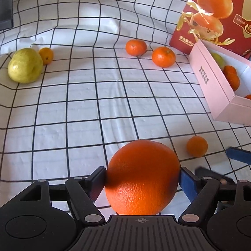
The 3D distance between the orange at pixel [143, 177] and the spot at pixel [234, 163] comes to 20.3 centimeters.
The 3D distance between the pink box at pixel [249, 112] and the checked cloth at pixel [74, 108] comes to 30.7 centimeters.
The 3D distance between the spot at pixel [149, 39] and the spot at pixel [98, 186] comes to 37.1 centimeters.
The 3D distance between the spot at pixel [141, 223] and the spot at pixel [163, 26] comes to 45.5 centimeters.
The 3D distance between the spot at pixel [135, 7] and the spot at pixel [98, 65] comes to 20.6 centimeters.
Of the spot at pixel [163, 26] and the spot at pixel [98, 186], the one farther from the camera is the spot at pixel [163, 26].
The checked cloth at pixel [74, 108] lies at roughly 23.5 centimeters from the camera.
